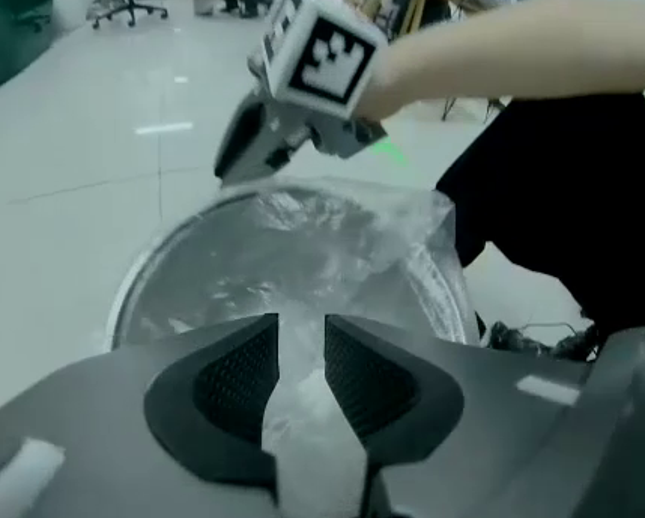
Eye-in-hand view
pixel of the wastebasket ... (133, 291)
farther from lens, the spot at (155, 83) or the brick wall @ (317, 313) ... not in this picture
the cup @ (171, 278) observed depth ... not in this picture
